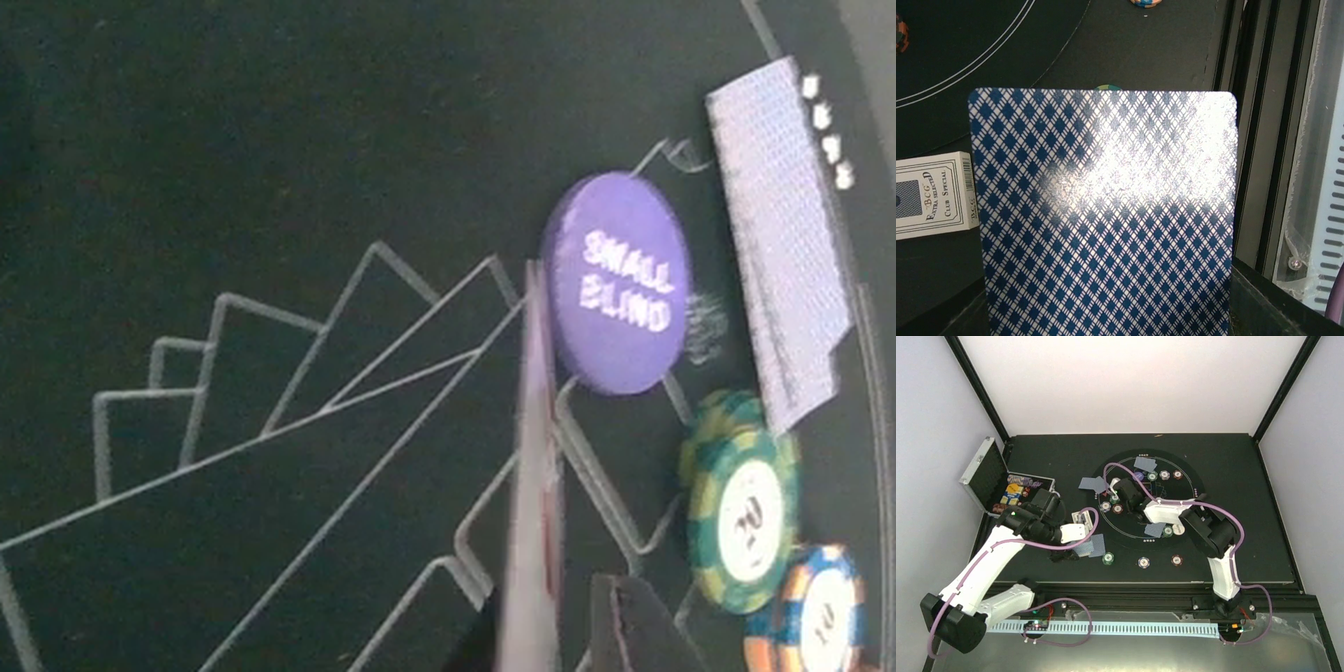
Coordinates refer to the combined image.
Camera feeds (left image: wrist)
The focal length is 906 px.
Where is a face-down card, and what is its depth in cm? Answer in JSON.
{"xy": [787, 240], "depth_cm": 24.8}
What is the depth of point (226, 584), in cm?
12.4
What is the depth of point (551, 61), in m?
0.18
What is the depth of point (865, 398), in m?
0.29
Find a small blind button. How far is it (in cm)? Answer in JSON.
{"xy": [618, 281], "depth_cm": 18.8}
